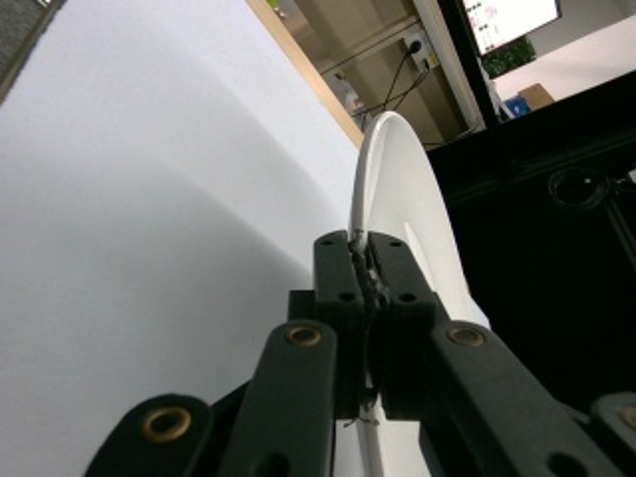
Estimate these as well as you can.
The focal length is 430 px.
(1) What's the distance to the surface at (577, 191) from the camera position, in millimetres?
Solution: 1250 mm
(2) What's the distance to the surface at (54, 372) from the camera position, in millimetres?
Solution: 124 mm
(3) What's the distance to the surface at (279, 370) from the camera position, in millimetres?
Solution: 63 mm
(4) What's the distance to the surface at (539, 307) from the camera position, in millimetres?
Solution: 1329 mm
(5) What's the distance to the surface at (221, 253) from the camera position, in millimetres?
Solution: 206 mm
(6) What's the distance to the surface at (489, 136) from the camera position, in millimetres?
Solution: 1342 mm
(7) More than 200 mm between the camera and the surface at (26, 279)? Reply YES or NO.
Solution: NO
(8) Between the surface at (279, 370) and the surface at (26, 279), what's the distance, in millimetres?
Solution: 101 mm
